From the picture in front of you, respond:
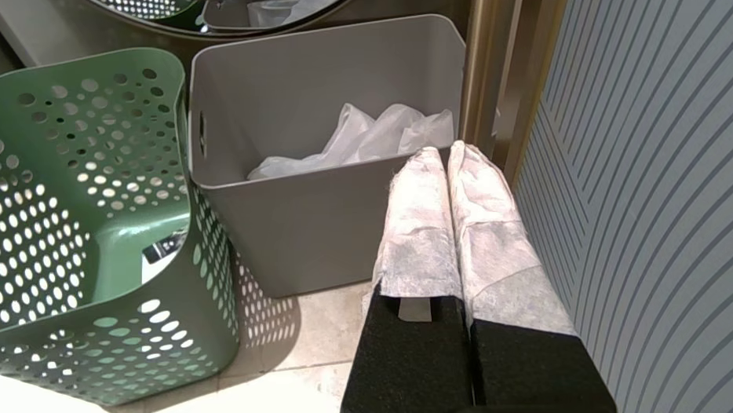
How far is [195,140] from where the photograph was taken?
1.900 feet

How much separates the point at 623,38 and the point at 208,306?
0.51 m

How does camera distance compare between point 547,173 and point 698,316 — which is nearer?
point 698,316

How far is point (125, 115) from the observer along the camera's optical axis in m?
0.76

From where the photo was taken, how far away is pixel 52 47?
742 millimetres

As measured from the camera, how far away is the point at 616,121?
0.28m

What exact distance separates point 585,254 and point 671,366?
99 millimetres

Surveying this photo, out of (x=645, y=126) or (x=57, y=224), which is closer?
(x=645, y=126)

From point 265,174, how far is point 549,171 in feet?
1.82

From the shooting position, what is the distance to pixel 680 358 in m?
0.25

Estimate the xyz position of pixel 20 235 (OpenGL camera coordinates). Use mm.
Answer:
(-454, -37, -695)

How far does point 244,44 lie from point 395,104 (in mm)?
253

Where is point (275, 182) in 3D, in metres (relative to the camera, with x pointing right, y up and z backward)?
(-0.098, 0.027, -0.557)

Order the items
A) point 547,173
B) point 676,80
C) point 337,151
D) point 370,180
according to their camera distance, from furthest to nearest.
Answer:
1. point 337,151
2. point 370,180
3. point 547,173
4. point 676,80

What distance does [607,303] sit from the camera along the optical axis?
12.61 inches

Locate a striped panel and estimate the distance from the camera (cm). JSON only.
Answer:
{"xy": [723, 172], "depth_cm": 20.1}

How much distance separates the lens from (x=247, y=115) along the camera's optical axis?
794 mm

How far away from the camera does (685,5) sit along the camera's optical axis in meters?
0.21
